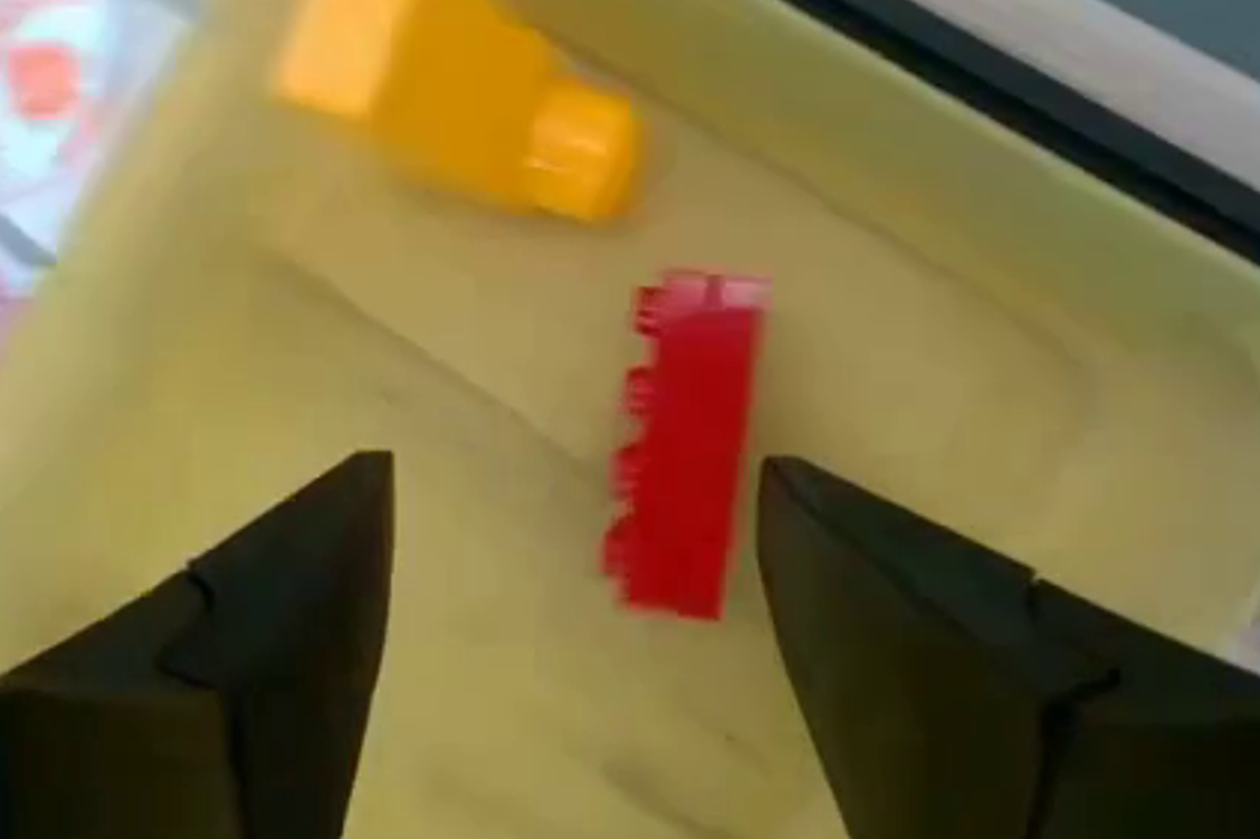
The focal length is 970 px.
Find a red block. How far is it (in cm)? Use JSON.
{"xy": [685, 443], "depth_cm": 17.7}
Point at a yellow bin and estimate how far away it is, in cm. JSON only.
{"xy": [1085, 353], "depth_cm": 18.8}
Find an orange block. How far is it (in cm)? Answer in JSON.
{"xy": [449, 79], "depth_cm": 17.2}
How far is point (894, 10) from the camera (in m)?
0.192
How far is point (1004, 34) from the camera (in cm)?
19.0
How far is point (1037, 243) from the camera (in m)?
0.166
